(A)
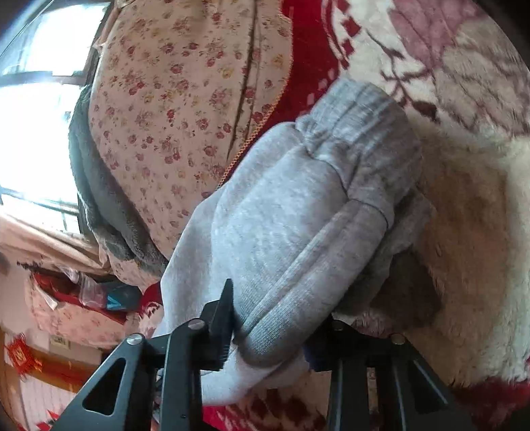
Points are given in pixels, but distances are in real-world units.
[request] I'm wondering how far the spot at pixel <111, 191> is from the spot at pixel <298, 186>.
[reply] Straight line: 0.678 m.
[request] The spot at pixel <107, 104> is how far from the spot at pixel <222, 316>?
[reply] Roughly 0.625 m in a straight line.
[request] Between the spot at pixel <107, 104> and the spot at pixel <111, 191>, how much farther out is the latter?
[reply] Looks like 0.144 m.
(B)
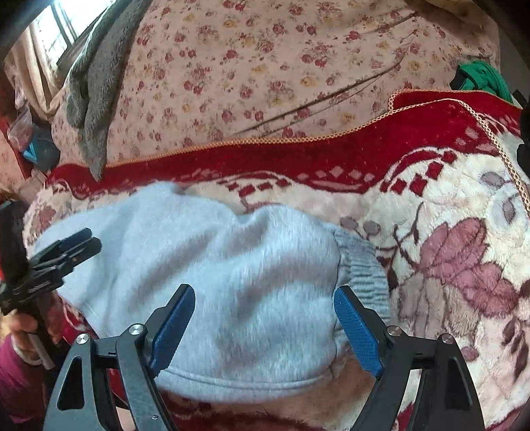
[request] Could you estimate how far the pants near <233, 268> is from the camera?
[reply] 0.163 m or so.
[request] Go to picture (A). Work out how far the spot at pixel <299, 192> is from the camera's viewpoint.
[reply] Depth: 0.086 m.
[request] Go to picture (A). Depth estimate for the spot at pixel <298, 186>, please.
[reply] Approximately 0.088 m.
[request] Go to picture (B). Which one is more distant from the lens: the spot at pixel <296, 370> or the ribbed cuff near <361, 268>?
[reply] Probably the ribbed cuff near <361, 268>.
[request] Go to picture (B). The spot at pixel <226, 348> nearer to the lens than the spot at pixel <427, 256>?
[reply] Yes.
